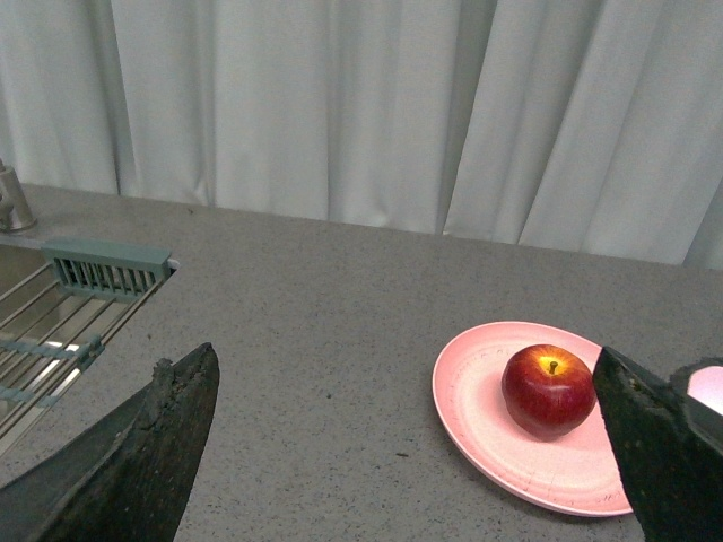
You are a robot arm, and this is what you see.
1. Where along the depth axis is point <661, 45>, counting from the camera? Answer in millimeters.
575mm
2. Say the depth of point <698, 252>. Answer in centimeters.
72.8cm
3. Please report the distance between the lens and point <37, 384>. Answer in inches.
20.2in
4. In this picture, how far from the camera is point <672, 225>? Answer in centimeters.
69.6cm
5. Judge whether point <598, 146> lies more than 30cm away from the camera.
yes
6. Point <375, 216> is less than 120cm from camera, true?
yes
